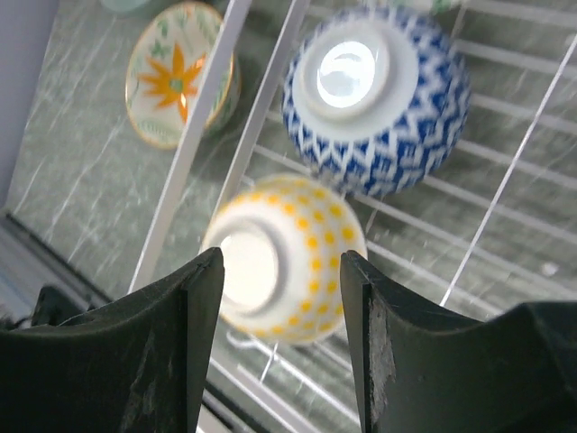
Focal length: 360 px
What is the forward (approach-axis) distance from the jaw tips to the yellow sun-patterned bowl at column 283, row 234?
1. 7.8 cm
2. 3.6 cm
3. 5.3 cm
2.
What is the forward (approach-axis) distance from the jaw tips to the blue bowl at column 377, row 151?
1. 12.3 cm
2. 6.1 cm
2.
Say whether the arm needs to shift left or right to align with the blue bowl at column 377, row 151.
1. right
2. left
1.
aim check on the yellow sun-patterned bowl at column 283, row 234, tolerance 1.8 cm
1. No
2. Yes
1.
